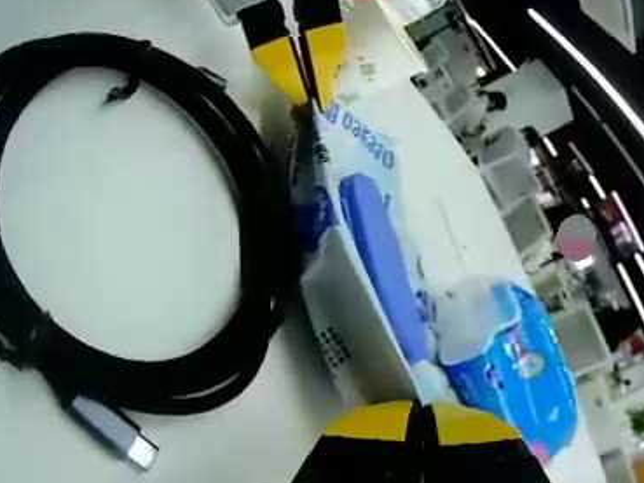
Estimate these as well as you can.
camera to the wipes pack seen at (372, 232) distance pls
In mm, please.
Its depth is about 184 millimeters.
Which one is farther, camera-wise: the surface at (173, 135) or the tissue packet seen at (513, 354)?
The more distant is the tissue packet seen at (513, 354).
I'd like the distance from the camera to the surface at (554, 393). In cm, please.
Close to 19.7 centimeters.
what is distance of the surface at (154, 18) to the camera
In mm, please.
I'd say 157 millimeters.
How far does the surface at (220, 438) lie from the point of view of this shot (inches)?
Maybe 3.8 inches.
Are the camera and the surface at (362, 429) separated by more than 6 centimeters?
yep
